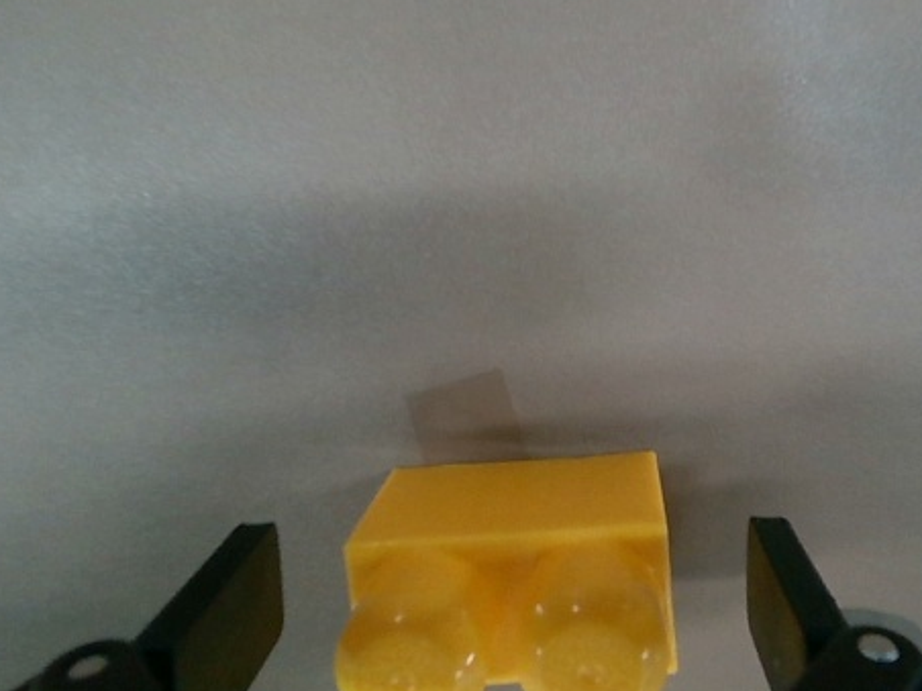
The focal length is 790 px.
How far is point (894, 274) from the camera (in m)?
0.18
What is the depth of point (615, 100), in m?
0.18
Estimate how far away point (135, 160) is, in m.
0.18
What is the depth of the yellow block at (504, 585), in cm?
15.5
